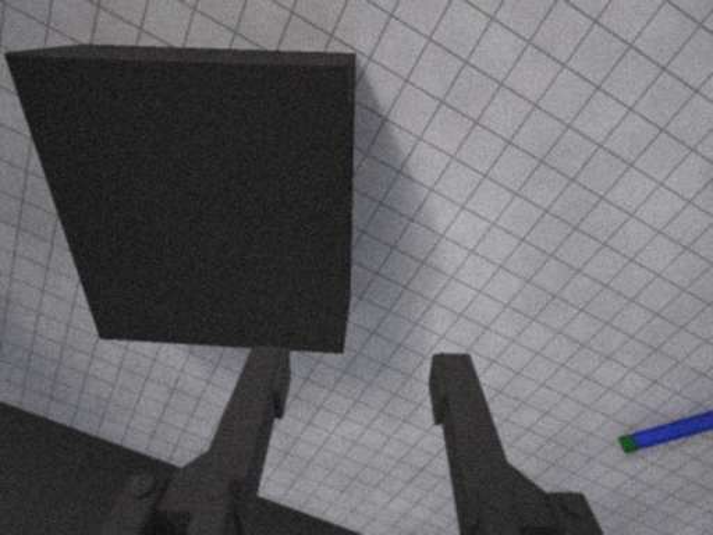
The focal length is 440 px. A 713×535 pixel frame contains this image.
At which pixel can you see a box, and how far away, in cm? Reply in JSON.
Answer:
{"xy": [201, 188], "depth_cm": 17.0}

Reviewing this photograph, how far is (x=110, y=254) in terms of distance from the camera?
0.614 feet

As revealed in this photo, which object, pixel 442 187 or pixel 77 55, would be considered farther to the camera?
pixel 442 187

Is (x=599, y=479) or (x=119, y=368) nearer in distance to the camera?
(x=119, y=368)

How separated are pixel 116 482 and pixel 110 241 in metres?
1.596

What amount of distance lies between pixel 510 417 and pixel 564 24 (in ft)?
0.729

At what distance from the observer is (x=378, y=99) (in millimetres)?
194

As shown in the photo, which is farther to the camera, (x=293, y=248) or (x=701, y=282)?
(x=701, y=282)

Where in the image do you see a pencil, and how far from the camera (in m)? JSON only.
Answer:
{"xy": [667, 432], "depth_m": 0.273}

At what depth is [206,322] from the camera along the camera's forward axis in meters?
0.202

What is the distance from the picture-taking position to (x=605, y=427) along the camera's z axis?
0.285 m

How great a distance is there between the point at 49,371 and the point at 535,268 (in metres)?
0.307

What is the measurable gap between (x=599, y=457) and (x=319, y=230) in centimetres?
26.0

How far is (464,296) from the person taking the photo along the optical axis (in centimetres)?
24.2

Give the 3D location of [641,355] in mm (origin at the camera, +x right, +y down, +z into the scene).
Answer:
(163, 51, 255)

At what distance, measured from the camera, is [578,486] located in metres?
0.316

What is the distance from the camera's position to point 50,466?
4.658 feet

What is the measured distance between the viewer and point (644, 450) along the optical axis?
0.293m

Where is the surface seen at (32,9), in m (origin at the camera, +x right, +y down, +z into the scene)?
(-0.135, -0.107, 0.185)
